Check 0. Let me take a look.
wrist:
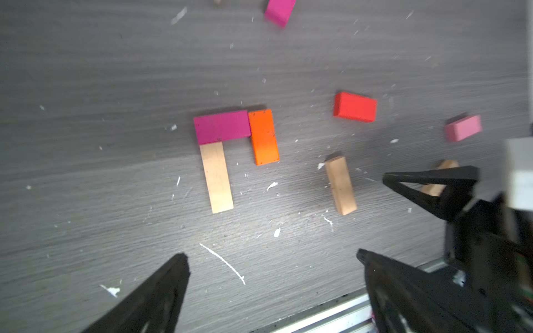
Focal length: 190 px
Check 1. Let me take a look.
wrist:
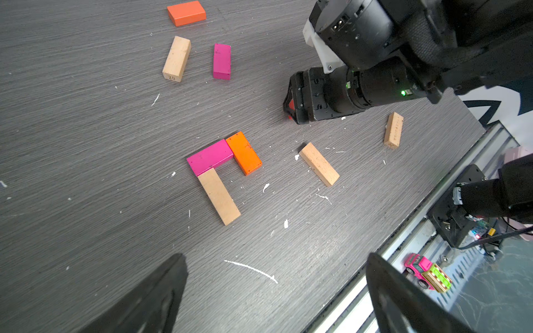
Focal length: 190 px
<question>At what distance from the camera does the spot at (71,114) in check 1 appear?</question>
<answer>25.3 cm.</answer>
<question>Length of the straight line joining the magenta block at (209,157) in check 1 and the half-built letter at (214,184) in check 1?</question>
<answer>3.9 cm.</answer>
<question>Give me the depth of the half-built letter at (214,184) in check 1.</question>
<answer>25.9 cm.</answer>
